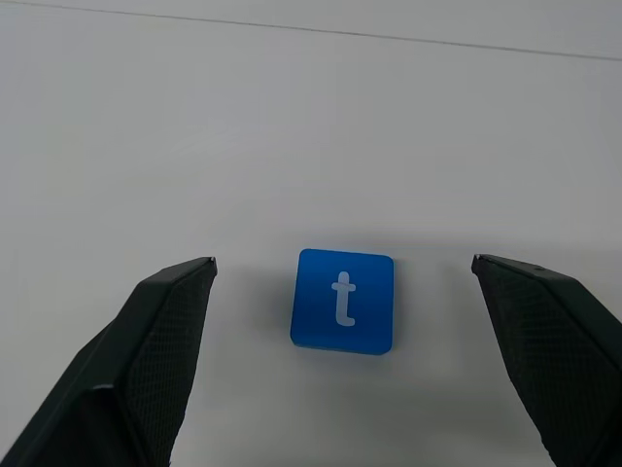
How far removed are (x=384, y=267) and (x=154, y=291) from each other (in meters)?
0.074

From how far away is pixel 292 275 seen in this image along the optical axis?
13.6 cm

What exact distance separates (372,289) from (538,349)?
0.053 meters

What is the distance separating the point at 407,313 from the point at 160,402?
3.40 inches

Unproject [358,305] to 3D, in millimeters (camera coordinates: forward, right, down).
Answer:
(118, 16, 22)

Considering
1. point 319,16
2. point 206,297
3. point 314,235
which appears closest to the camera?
point 206,297

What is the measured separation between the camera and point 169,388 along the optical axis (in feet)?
0.230

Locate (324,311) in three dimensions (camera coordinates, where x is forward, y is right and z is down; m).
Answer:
(0.117, 0.006, 0.024)

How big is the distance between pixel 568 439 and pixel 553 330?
1.8 centimetres

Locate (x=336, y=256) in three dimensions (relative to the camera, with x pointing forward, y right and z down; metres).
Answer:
(0.125, 0.010, 0.008)

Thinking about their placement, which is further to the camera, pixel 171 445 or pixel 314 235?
pixel 314 235

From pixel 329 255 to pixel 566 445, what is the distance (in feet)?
0.249

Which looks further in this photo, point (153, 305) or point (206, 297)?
point (206, 297)

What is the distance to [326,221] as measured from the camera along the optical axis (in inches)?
5.79

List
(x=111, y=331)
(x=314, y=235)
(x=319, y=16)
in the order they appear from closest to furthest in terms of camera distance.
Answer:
(x=111, y=331) → (x=314, y=235) → (x=319, y=16)

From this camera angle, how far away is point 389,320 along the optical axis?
11.7 cm

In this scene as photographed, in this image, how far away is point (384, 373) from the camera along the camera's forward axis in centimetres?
12.0

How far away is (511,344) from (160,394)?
7.3 centimetres

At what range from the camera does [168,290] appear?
0.239 ft

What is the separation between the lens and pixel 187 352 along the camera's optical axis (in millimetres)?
80

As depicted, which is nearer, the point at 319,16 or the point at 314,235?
the point at 314,235

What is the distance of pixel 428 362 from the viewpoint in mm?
120

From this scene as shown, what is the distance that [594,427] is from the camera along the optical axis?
0.061 meters
